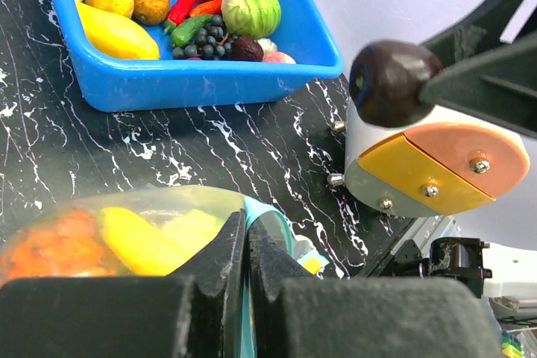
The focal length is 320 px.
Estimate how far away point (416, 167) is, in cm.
45.8
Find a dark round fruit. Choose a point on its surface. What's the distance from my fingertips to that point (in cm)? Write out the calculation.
Where the fingertips would meet: at (246, 222), depth ≈ 14.9 cm
Dark round fruit: at (394, 66), depth ≈ 20.3 cm
Ahead = object depth − fingertip depth = 20.3 − 14.9 = 5.4 cm
Right of the fingertips ≈ 9.3 cm
Down from the fingertips ≈ -9.2 cm
Total distance = √(ahead² + right² + down²) = √(5.4² + 9.3² + (-9.2)²) = 14.2 cm
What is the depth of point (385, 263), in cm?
57.7
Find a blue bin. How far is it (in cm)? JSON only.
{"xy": [118, 87], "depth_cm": 34.5}
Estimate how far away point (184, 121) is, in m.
0.461
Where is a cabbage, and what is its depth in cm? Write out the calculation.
Pixel: (250, 15)
Opposite edges: (224, 19), (280, 19)
Span in the image = 280 − 224 = 56 px
Real span ≈ 9.1 cm
Distance from the camera = focal length × real span / span in the image = 320 × 9.1 / 56 = 52.0 cm
